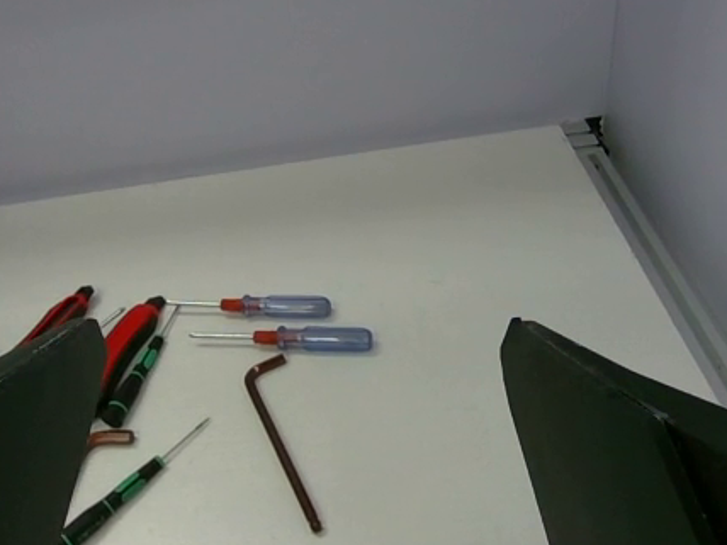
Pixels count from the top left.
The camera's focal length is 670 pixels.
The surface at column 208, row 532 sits 460 mm from the camera.
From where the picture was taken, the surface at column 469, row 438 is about 494 mm away.
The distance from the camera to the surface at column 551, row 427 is 123 mm.
